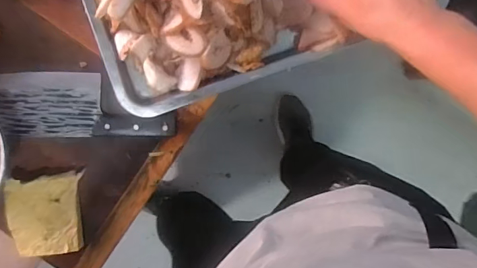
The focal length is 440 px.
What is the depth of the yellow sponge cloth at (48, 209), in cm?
63.0
